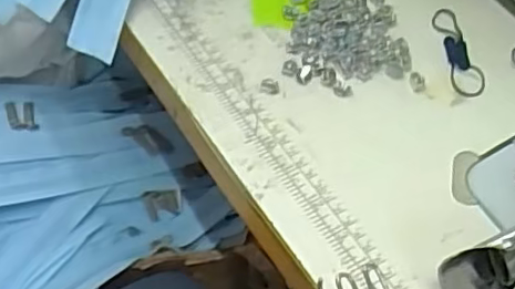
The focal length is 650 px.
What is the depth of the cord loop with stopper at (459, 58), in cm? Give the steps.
Edges: (435, 12), (476, 98)
True span: about 7.1 cm
Span in pixels = sqrt((476 - 435)^2 + (98 - 12)^2) = 95 px
Distance from the camera = focal length * true span / span in pixels = 650 * 7.1 / 95 = 48.6 cm
